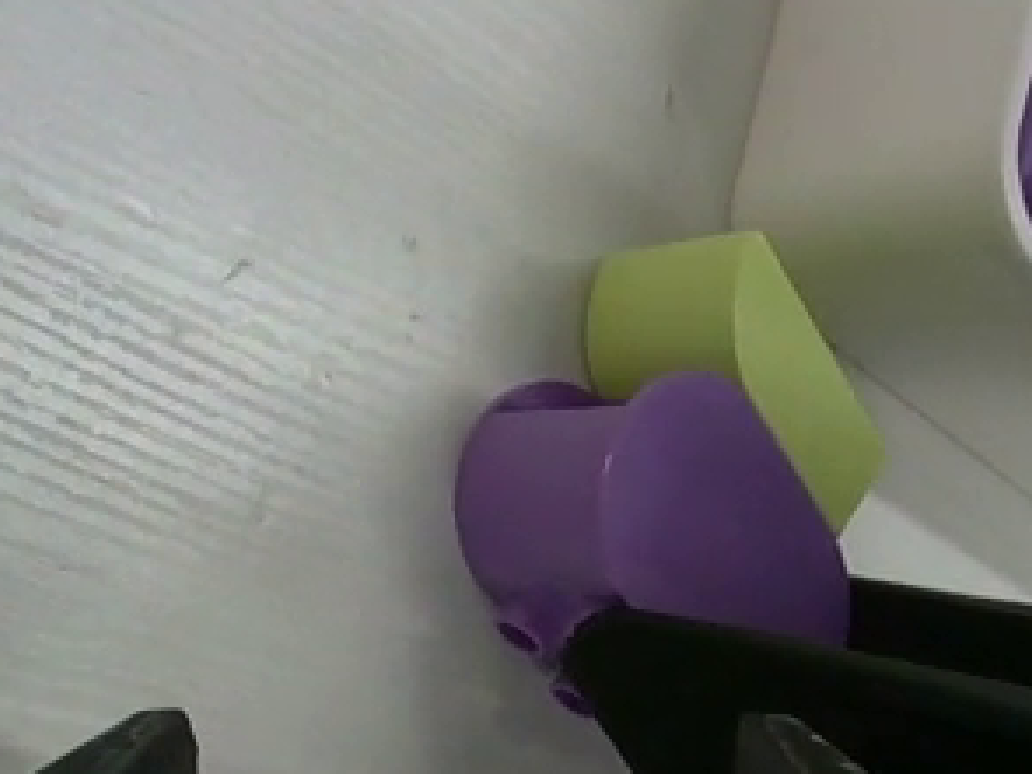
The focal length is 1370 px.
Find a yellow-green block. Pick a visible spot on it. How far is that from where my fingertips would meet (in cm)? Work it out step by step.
Where the fingertips would meet: at (481, 737), depth ≈ 14.9 cm
Yellow-green block: at (694, 306), depth ≈ 20.4 cm
Ahead = object depth - fingertip depth = 20.4 - 14.9 = 5.5 cm
Right of the fingertips ≈ 3.0 cm
Down from the fingertips ≈ -5.8 cm
Straight-line distance = sqrt(ahead^2 + right^2 + down^2) = sqrt(5.5^2 + 3.0^2 + (-5.8)^2) = 8.5 cm
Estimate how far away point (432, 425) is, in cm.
20.2
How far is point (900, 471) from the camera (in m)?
0.285
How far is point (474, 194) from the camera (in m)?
0.205
